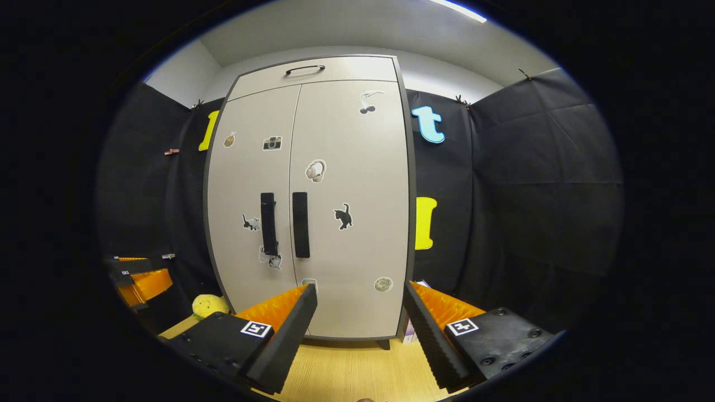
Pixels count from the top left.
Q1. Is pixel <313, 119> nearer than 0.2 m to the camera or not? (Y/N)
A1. N

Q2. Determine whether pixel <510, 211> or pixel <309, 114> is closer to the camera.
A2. pixel <309, 114>

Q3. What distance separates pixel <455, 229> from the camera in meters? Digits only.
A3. 0.884

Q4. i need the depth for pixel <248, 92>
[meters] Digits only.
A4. 0.329

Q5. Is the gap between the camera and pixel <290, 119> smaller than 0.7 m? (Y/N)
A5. Y

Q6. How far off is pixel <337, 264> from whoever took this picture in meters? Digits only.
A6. 0.361

